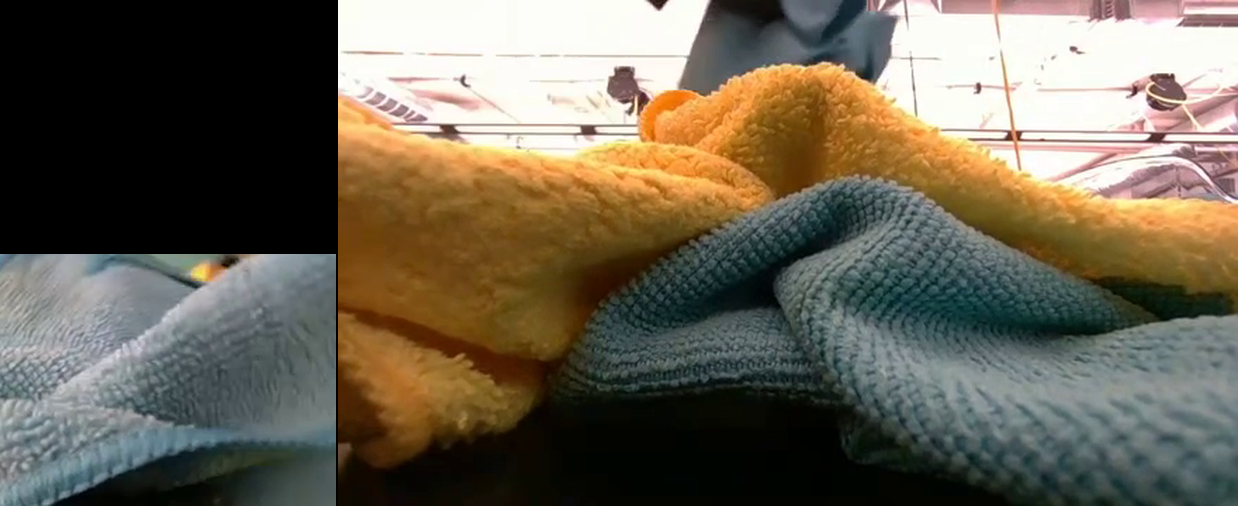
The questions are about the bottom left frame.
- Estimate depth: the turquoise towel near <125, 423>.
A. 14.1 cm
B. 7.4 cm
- B. 7.4 cm
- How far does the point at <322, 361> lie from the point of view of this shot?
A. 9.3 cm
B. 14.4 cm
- A. 9.3 cm
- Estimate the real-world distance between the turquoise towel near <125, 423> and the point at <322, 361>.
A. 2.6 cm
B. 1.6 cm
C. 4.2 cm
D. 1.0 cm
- C. 4.2 cm
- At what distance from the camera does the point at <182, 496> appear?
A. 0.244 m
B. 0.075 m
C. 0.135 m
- B. 0.075 m
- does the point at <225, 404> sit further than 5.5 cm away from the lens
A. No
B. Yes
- B. Yes
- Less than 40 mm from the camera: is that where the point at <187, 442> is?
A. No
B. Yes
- A. No
